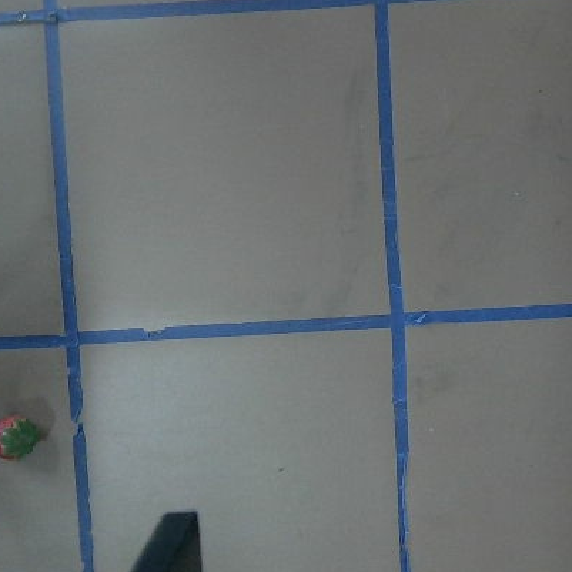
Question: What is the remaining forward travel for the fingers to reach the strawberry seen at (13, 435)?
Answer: 300 mm

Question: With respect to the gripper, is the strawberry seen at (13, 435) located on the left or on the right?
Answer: Left

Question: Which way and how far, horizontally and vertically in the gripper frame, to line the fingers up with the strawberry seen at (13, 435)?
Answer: Left 252 mm and down 82 mm

